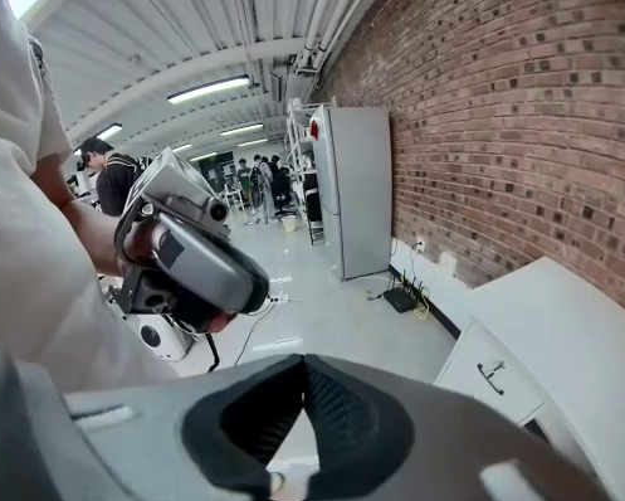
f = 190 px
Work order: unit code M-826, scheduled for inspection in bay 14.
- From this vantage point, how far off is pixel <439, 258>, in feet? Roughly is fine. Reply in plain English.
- Pixel <439, 258> lies at roughly 4 feet from the camera.
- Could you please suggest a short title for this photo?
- Gripper view of a busy workspace
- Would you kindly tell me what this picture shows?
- It shows a wide-angle indoor view past a dark gripper, with someone holding a grey and black device on the left and several people in the background.
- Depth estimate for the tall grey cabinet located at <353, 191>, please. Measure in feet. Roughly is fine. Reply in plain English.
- The camera is separated from the tall grey cabinet located at <353, 191> by 5 feet.
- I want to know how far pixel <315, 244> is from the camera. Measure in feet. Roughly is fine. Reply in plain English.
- Pixel <315, 244> is at a depth of 9 feet.
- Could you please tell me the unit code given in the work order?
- The unit code is M-826.
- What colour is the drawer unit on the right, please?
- The drawer unit is white.
